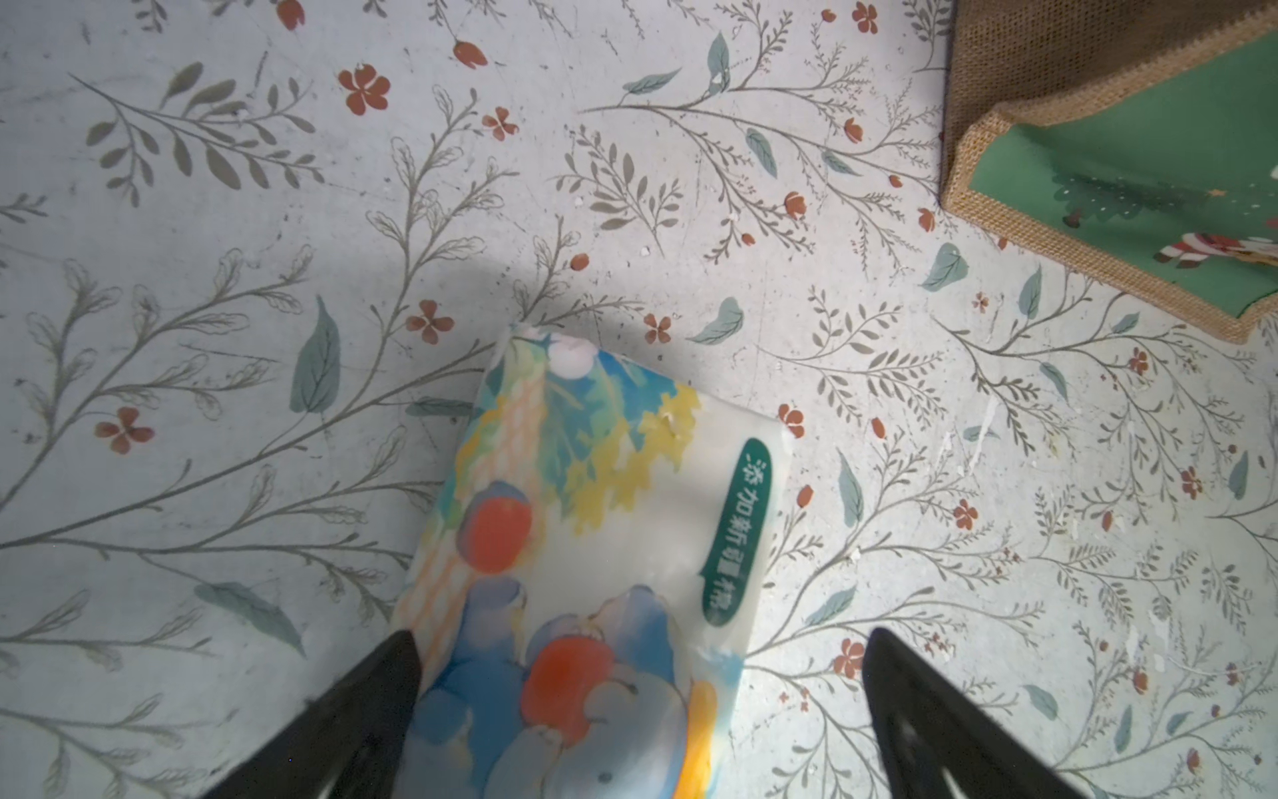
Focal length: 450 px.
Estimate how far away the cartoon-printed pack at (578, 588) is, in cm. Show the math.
True size ~ 8.7 cm
Opposite edges: (416, 550), (751, 630)
Apparent size = sqrt((751 - 416)**2 + (630 - 550)**2) = 344 px
Depth = focal length * true size / apparent size = 450 * 8.7 / 344 = 11.4 cm
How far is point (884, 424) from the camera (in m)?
0.206
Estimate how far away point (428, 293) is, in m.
0.156
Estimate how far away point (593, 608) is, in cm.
10.6
